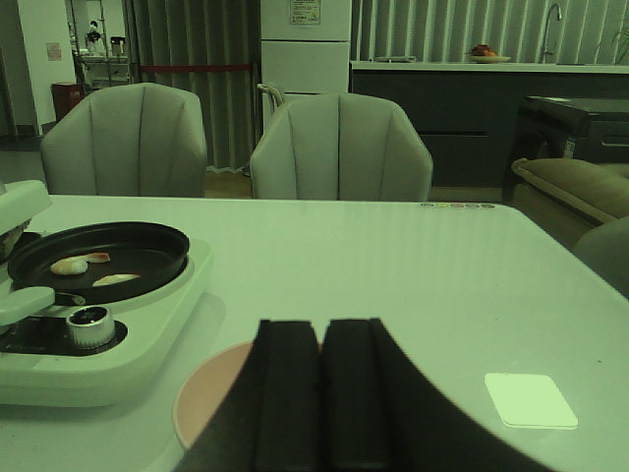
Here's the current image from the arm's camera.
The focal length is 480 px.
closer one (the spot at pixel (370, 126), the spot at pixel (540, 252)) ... The spot at pixel (540, 252).
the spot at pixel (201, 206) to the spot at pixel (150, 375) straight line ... 543 millimetres.
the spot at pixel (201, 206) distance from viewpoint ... 900 millimetres.
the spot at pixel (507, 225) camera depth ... 834 millimetres.
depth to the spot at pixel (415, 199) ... 1271 millimetres.
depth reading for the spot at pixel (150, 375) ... 385 millimetres.
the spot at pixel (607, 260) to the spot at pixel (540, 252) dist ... 88 millimetres.
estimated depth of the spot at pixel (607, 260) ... 698 millimetres.
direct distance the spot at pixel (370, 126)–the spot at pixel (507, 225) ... 609 millimetres.
